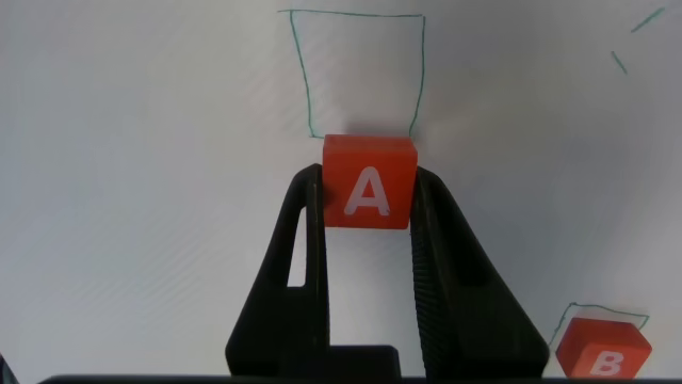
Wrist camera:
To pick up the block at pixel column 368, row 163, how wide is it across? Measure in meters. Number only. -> 0.03
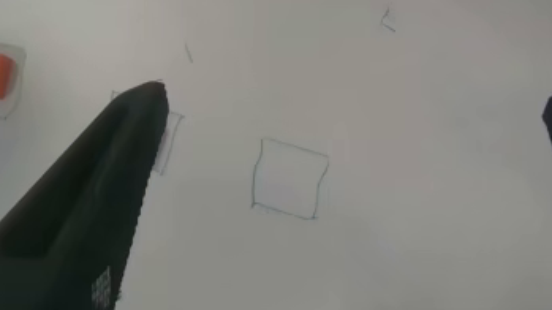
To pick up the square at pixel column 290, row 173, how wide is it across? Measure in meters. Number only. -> 0.05
